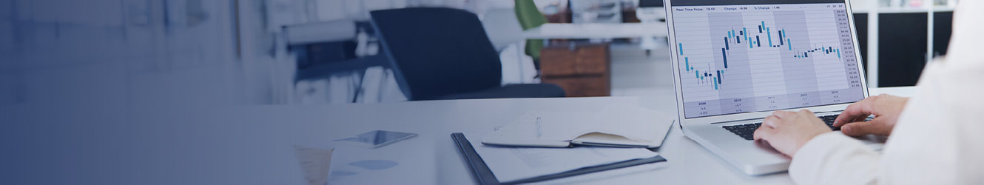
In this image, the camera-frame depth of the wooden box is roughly 128.2 inches.
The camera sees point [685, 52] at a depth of 35.8 inches.
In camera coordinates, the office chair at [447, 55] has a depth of 77.4 inches.
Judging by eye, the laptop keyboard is 34.5 inches from the camera.
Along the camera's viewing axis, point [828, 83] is 38.6 inches out.
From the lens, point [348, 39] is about 126.6 inches away.
